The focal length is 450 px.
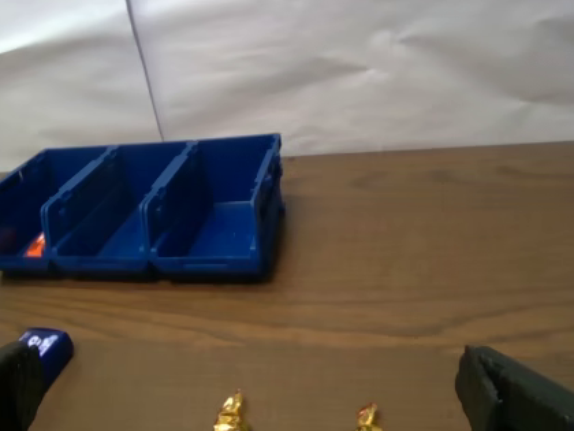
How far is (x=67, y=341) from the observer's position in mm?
335

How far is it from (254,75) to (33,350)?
52.6 cm

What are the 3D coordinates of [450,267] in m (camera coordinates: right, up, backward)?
(0.137, -0.044, -0.390)

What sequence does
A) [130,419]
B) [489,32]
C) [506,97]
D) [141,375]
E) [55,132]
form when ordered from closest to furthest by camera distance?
1. [130,419]
2. [141,375]
3. [489,32]
4. [506,97]
5. [55,132]

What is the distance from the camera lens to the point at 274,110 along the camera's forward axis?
596 millimetres

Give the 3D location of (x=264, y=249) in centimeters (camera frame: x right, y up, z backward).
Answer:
(-2.1, -3.0, -39.6)

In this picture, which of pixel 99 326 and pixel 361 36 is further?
pixel 361 36

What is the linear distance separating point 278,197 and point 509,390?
1.229 feet

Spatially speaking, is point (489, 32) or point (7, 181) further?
point (489, 32)

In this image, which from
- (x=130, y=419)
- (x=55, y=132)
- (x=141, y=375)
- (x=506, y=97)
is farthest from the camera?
(x=55, y=132)

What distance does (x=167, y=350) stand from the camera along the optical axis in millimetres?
339

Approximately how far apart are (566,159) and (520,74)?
4.39 inches

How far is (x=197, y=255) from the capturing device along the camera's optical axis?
439 mm

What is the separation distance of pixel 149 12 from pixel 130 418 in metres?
0.471

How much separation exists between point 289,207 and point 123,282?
196mm

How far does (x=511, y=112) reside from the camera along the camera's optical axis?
56.4 centimetres

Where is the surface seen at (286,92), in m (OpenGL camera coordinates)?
(-0.002, 0.160, -0.581)

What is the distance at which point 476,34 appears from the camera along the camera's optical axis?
20.63 inches

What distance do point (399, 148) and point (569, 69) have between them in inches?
8.05

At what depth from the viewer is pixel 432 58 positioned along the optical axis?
21.32 inches

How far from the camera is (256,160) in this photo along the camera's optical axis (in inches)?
19.44

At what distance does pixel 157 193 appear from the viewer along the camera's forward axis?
1.299 feet

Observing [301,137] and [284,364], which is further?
[301,137]
